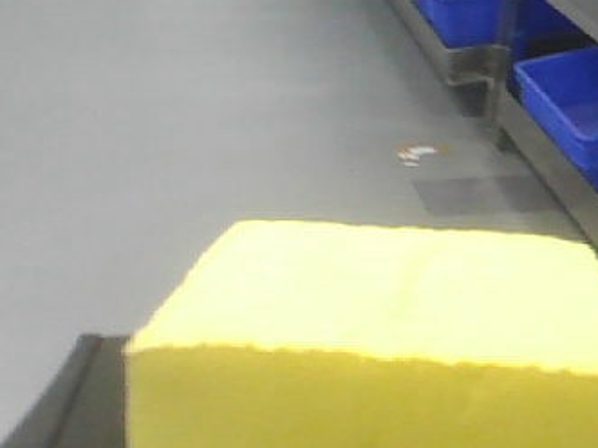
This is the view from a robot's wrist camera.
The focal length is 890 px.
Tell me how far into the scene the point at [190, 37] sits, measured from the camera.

approximately 9.9 ft

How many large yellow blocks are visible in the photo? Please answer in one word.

One

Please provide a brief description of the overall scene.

A large yellow block fills much of the lower part of the view, above a plain grey floor. Metal shelving holding blue bins stands along the right side. A few small white and orange-brown scraps lie on the floor near the shelving.

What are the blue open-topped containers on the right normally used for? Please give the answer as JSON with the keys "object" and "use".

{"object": "blue bin", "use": "storing and organising items"}

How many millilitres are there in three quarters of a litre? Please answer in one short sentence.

There are 750 millilitres in three quarters of a litre.

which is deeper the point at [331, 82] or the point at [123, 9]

the point at [123, 9]

